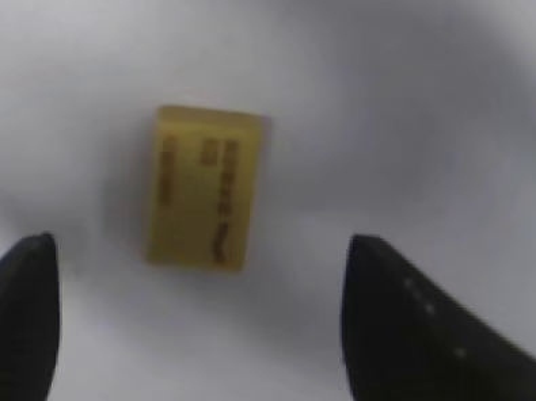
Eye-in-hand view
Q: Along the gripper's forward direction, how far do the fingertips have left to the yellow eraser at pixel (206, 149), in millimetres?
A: 23 millimetres
